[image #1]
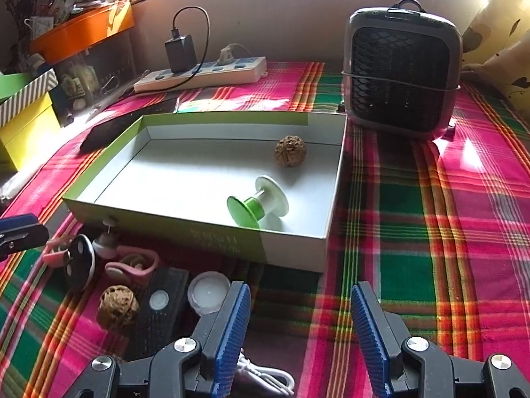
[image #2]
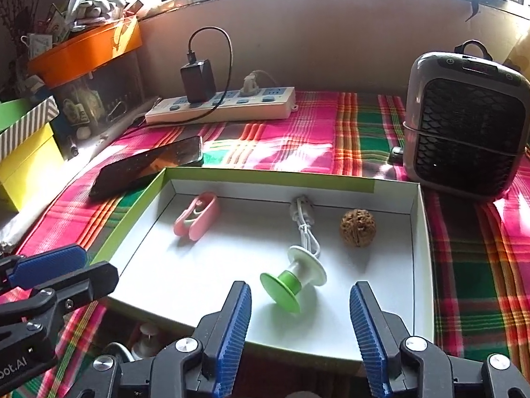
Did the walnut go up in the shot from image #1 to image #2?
No.
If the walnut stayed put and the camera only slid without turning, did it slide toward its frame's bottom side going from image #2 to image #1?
Yes.
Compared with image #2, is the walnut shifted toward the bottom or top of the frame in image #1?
Top.
